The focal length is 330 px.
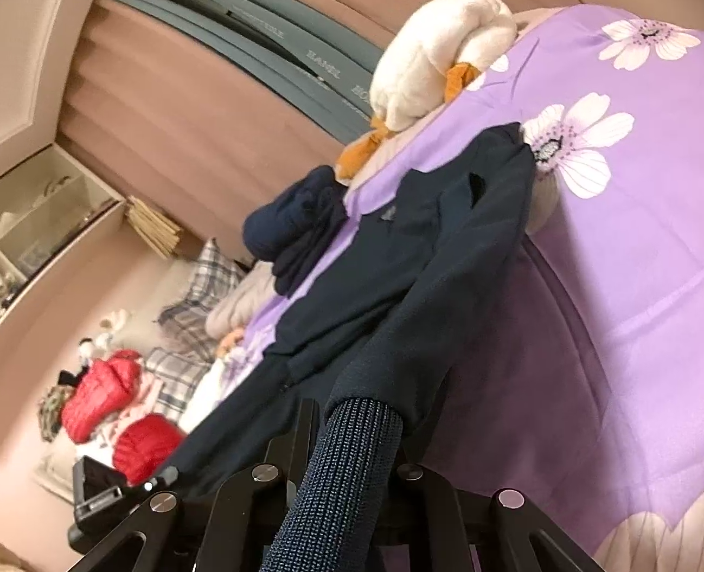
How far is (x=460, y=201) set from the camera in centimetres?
36.1

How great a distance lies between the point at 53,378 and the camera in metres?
1.073

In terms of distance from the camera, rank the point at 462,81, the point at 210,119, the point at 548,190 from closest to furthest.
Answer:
the point at 548,190, the point at 462,81, the point at 210,119

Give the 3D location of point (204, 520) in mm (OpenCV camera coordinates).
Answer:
(-35, 55, 59)

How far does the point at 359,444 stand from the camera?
0.222 feet

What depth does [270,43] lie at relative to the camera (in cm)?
114.0

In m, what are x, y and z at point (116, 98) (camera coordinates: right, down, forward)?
(-1.249, -1.086, 1.271)

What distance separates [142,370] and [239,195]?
100.8 cm

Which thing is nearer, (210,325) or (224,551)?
(224,551)

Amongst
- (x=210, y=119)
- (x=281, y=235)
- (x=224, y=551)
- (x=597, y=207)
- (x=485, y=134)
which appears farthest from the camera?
(x=210, y=119)

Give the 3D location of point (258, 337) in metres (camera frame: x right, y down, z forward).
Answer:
(-0.265, 0.144, 0.912)

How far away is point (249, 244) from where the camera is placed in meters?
0.935

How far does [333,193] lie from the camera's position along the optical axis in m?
0.857

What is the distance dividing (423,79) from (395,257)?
520mm

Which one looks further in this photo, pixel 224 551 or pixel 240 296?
pixel 240 296

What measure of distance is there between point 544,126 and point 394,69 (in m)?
0.484

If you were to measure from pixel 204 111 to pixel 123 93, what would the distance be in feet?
1.792

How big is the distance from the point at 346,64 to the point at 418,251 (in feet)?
3.894

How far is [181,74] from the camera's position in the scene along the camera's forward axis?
3.946 feet

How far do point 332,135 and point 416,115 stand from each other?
71.2 centimetres

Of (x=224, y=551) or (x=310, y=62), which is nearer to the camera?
(x=224, y=551)

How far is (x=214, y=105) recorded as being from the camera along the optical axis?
4.316 ft

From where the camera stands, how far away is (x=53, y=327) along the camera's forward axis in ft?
3.891
